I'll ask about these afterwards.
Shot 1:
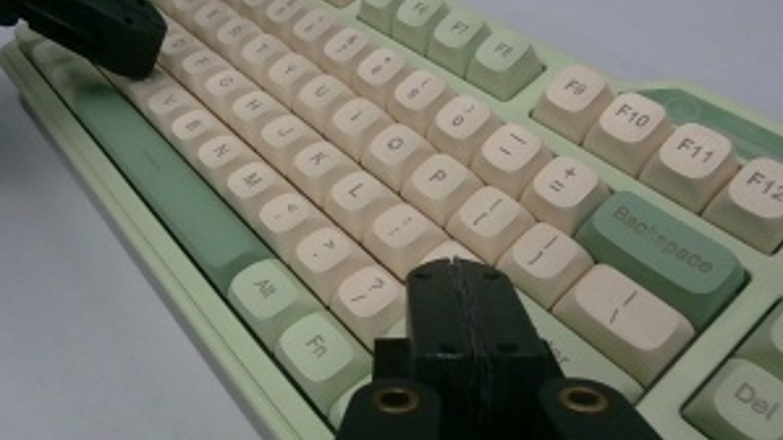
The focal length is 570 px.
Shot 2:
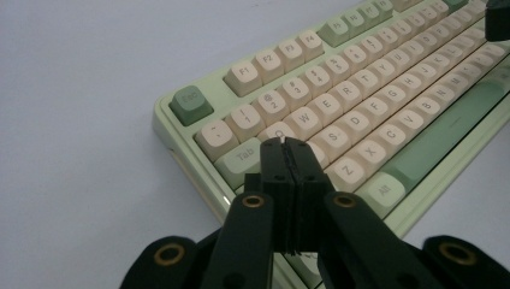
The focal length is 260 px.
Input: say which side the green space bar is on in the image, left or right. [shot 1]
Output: left
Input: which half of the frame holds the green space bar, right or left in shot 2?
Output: right
